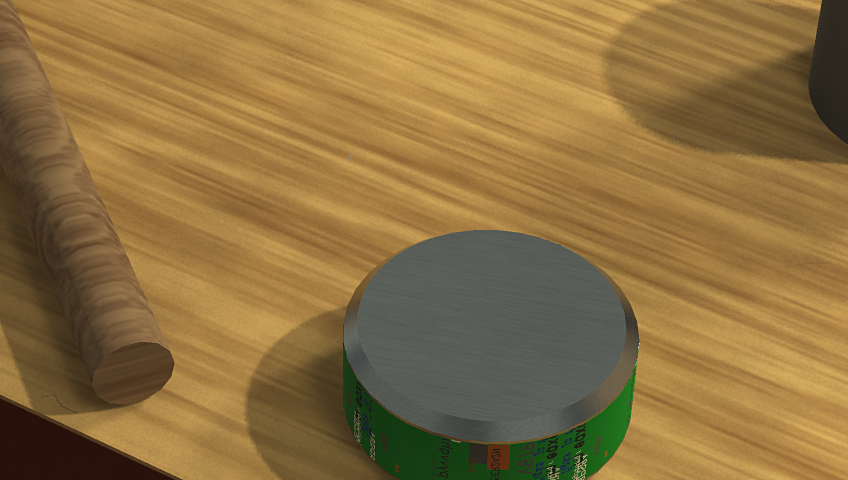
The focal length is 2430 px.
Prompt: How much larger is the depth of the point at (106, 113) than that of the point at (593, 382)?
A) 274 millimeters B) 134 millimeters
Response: B

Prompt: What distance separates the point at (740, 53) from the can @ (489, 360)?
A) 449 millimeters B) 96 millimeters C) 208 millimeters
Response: C

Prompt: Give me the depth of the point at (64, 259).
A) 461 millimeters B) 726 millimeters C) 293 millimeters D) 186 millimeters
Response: B

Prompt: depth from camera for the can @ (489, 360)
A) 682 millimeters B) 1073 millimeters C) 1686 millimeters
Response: A

